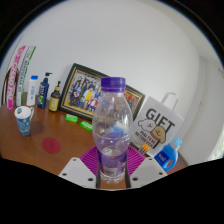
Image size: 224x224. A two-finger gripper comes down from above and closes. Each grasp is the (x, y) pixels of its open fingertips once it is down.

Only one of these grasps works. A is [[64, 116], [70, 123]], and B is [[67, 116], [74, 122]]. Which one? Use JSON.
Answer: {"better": "B", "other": "slips"}

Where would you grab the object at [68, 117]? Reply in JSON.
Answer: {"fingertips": [[64, 117], [77, 121]]}

